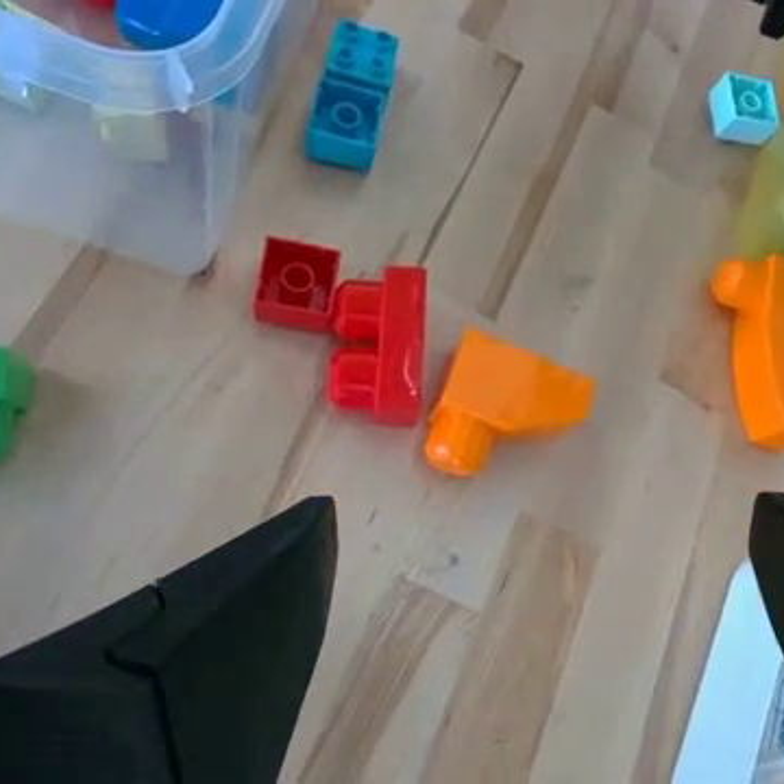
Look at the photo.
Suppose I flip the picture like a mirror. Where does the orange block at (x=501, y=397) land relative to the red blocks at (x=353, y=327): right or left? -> Left.
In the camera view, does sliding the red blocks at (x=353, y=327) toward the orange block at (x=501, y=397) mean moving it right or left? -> Right.
